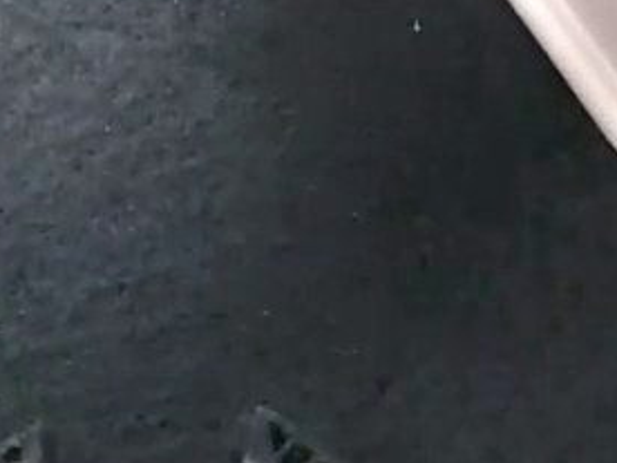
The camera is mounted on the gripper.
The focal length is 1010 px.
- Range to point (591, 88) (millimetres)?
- The camera is 180mm from point (591, 88).
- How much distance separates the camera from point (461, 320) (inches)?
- It's about 6.6in away.
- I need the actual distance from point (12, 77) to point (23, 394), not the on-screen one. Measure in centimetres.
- About 4.9cm.
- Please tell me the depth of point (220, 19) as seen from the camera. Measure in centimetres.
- The depth is 16.5cm.
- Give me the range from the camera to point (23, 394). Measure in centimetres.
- Maybe 14.5cm.
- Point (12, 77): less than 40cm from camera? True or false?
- True.
